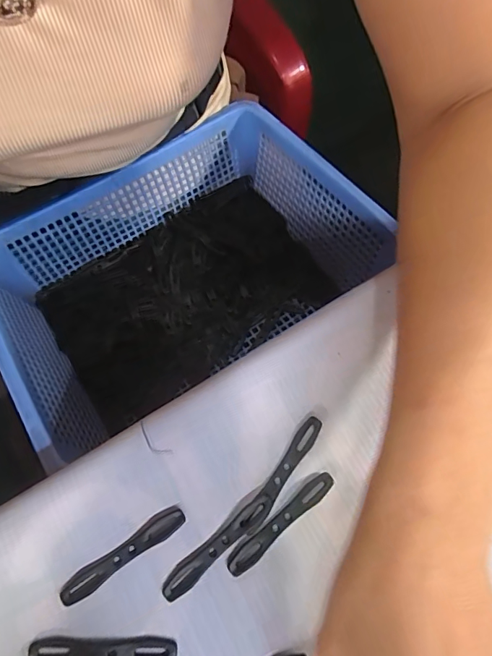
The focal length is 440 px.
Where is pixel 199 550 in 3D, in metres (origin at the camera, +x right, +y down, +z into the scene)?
(-0.024, 0.113, 0.226)

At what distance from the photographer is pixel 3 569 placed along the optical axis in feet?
0.71

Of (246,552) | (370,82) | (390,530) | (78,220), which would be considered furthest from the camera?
(370,82)

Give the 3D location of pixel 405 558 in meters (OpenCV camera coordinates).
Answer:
(0.056, 0.080, 0.157)

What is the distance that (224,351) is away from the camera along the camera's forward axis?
409 mm

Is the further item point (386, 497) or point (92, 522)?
point (92, 522)

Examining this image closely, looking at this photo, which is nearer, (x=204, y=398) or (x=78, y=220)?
(x=204, y=398)

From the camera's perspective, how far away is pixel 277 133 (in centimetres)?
40.1

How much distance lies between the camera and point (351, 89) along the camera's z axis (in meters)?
0.77

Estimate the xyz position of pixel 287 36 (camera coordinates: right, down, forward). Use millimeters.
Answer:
(45, -318, 475)

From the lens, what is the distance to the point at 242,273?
42.8cm

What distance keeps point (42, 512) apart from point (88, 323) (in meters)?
0.22

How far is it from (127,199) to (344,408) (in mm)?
285

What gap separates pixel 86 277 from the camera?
1.394 ft

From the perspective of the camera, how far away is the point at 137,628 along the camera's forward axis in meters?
0.21

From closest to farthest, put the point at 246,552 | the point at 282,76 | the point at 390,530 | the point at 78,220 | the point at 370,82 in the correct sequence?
1. the point at 390,530
2. the point at 246,552
3. the point at 78,220
4. the point at 282,76
5. the point at 370,82

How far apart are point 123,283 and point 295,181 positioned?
0.19m

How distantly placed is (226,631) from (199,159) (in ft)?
1.24

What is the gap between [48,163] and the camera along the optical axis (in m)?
0.31

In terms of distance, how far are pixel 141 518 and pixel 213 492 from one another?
0.04 m

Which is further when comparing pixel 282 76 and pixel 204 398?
pixel 282 76

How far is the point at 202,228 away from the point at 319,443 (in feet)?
0.90

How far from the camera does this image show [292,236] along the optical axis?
454 millimetres
